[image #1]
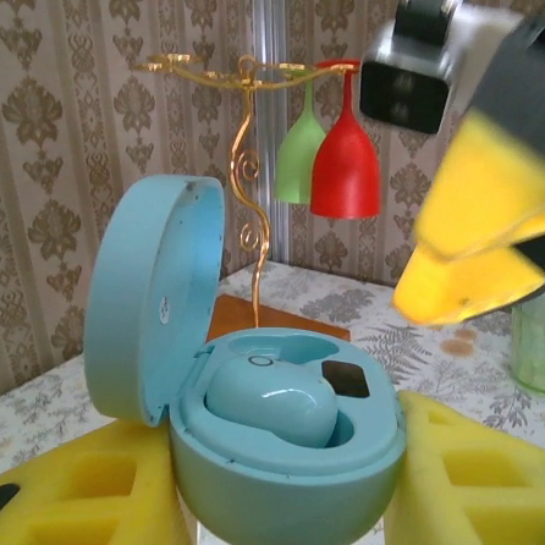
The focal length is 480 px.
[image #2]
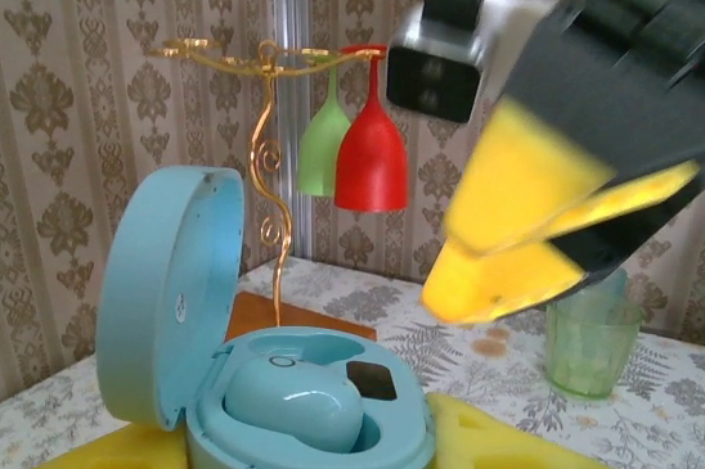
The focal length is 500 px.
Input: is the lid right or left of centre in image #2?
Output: Left.
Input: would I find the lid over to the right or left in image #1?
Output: Left.
